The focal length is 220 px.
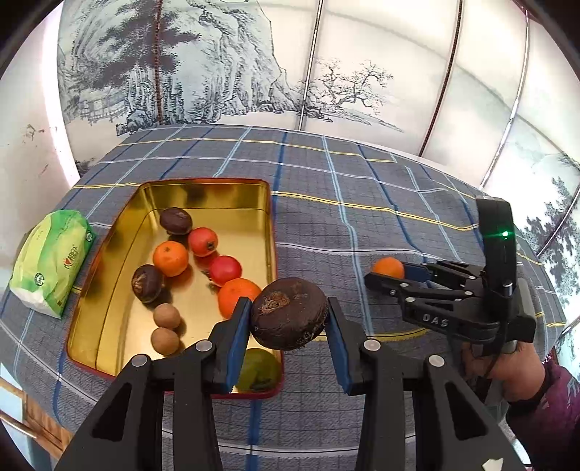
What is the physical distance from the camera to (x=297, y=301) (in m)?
0.101

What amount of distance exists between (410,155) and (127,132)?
100.0cm

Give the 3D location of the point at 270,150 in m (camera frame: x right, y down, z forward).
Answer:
(-0.038, -0.205, 0.450)

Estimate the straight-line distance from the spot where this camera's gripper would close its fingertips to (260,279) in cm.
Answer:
9.9

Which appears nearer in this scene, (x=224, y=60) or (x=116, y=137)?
(x=224, y=60)

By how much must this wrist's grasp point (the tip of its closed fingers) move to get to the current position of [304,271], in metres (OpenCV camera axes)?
(0.017, -0.007, 0.109)

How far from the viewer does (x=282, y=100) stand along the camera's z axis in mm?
617

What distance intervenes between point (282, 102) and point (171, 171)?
1.536 feet

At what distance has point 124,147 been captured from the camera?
0.436m

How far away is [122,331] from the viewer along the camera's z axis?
0.159m

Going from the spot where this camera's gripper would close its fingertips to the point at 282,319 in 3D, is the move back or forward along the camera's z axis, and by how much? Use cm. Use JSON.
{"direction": "back", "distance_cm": 3.5}

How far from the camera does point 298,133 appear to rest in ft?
1.841

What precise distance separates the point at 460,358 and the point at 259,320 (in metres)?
0.235

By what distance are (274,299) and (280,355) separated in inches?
2.07

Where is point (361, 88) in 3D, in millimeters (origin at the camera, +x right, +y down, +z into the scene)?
(241, -523, 577)

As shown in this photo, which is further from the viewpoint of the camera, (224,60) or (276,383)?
(224,60)

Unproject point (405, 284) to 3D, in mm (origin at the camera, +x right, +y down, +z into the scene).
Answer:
(104, 34, 178)

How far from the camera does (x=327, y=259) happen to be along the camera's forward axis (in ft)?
0.839

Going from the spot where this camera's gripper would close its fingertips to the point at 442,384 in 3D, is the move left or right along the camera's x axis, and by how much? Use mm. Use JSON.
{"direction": "right", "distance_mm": 49}

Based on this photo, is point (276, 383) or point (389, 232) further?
point (389, 232)

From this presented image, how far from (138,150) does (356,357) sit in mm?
596

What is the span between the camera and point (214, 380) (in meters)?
0.060

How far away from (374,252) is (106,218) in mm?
394

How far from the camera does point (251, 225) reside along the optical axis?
276 millimetres

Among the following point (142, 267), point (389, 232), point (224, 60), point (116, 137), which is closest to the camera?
point (142, 267)

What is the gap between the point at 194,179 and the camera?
25.5 cm

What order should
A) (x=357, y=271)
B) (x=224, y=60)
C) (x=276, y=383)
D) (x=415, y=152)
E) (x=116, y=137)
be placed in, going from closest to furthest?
(x=276, y=383) < (x=357, y=271) < (x=224, y=60) < (x=116, y=137) < (x=415, y=152)
